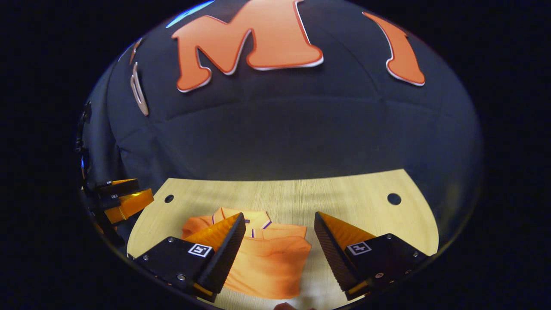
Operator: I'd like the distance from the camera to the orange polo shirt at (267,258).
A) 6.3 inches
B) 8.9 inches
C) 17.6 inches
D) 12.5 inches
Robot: B)
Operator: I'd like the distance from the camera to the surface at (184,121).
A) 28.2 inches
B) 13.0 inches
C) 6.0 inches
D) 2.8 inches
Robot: B)
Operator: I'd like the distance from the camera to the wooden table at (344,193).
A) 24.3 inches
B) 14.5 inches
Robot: B)
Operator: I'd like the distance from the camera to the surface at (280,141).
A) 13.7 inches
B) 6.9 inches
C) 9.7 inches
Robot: A)
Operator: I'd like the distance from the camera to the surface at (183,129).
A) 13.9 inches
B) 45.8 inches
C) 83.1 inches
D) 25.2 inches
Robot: A)
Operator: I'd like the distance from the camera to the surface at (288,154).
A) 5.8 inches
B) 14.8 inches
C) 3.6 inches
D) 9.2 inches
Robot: B)
